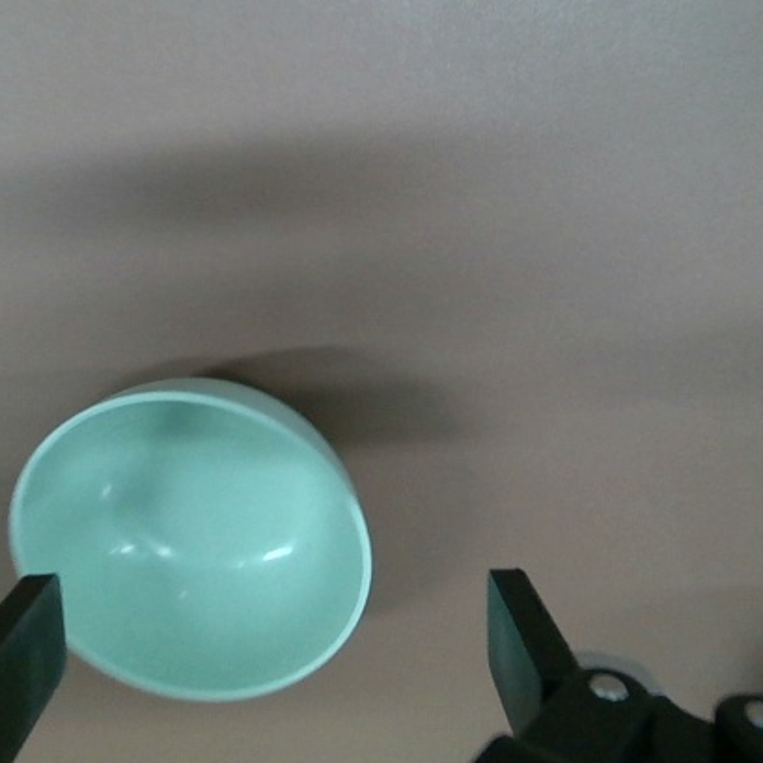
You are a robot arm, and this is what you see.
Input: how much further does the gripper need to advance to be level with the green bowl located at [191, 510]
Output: 145 millimeters.
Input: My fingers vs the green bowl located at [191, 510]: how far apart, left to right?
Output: Left 46 millimeters.
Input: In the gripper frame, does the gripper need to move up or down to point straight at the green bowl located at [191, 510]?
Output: Down.
